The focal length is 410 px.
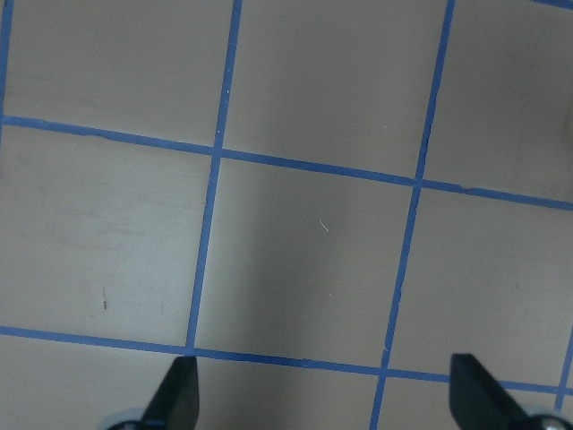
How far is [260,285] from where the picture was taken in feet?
1.62

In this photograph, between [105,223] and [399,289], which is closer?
[105,223]

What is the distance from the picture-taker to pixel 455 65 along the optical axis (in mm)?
489

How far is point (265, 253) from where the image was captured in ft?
1.61

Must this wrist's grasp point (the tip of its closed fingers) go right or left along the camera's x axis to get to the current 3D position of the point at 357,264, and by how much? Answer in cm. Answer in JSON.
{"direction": "right", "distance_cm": 6.9}

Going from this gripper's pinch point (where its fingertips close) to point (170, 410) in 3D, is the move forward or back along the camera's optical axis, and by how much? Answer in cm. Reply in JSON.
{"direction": "back", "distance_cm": 4.7}

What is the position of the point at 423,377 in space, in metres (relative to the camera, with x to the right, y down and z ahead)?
(0.167, 0.206, 0.523)

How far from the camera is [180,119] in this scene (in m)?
0.47

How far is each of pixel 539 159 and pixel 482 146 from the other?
0.250 feet

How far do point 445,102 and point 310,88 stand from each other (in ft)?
0.53

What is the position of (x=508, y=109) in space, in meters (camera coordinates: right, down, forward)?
(0.263, -0.126, 0.499)

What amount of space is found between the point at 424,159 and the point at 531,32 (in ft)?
0.65

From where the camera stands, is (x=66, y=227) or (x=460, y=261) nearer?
(x=66, y=227)

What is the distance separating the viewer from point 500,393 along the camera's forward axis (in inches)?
4.59

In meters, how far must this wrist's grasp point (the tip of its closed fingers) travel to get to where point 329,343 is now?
0.36

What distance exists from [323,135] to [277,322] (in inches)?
9.06

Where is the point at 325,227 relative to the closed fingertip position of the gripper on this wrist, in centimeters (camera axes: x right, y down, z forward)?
(3.0, -4.3, 33.4)

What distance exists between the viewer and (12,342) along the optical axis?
47.6 cm

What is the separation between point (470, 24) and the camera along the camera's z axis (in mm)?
485

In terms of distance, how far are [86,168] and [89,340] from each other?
0.656ft

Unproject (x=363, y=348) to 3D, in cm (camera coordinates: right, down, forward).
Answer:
(9.0, 16.5, 51.2)

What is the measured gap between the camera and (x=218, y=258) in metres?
0.49

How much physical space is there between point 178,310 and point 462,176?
0.38 m

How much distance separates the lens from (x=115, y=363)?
1.603 ft
